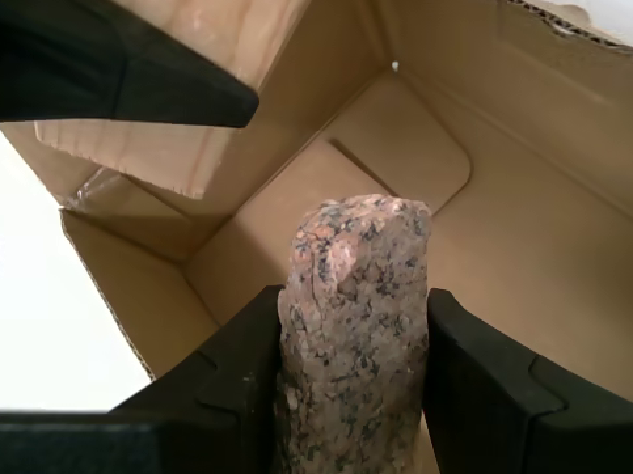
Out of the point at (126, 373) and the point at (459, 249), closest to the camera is the point at (459, 249).
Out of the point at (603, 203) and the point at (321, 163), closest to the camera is the point at (603, 203).
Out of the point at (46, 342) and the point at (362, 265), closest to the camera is the point at (362, 265).
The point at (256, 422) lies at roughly 6.9cm from the camera.
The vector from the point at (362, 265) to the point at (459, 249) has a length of 20.0cm.
